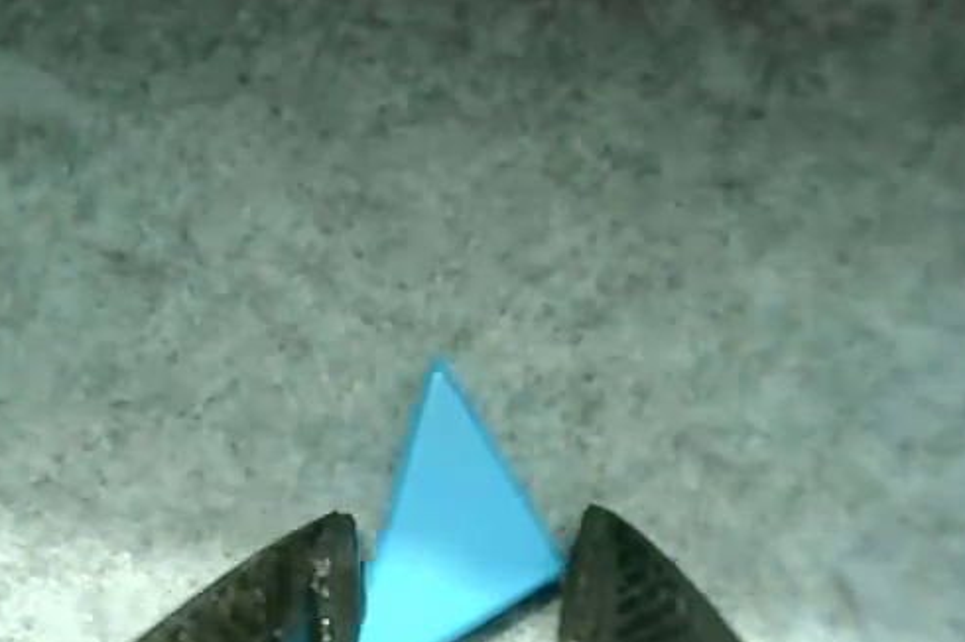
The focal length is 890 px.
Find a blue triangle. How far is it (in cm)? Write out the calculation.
Position in the image: (463, 550)
Opposite edges: (382, 533), (545, 584)
Size in pixels = sqrt((545 - 382)^2 + (584 - 533)^2) = 171 px
True size: about 2.2 cm
Distance from the camera = focal length * true size / size in pixels = 890 * 2.2 / 171 = 11.5 cm
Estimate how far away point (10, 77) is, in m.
0.143
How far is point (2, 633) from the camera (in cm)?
12.4
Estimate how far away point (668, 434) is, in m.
0.127
